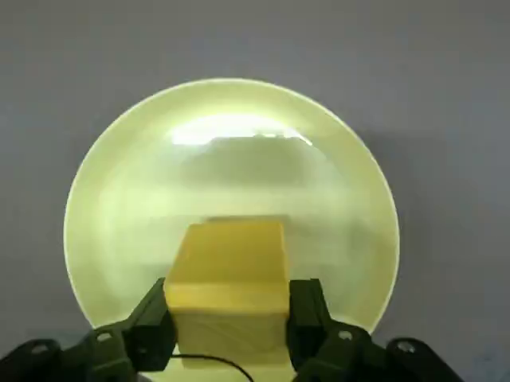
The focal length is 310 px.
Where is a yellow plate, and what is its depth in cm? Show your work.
Location: (218, 147)
Edges: (67, 200), (393, 206)
Apparent size = sqrt((393 - 67)**2 + (206 - 200)**2) = 326 px
Real size ~ 17.6 cm
Distance = focal length * real size / apparent size = 310 * 17.6 / 326 = 16.7 cm
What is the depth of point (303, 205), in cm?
17.7
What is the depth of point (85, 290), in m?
0.176
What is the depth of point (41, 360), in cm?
8.8
